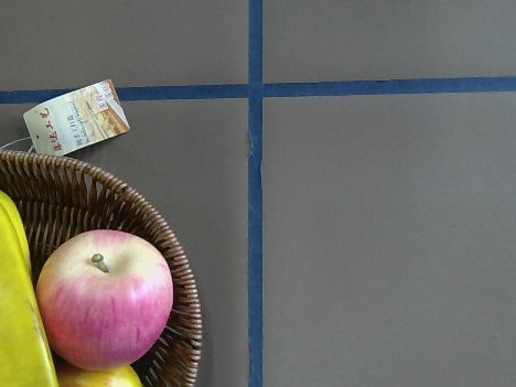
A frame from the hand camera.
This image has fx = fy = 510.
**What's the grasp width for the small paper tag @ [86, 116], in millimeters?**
Around 42 millimeters, I'd say.

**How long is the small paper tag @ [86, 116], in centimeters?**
Roughly 7.0 centimeters at its longest.

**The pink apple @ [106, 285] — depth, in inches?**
Maybe 11.5 inches.

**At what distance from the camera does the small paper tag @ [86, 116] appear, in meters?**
About 0.377 meters from the camera.

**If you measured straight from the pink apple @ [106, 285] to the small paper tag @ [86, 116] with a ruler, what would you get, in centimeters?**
approx 14.0 centimeters

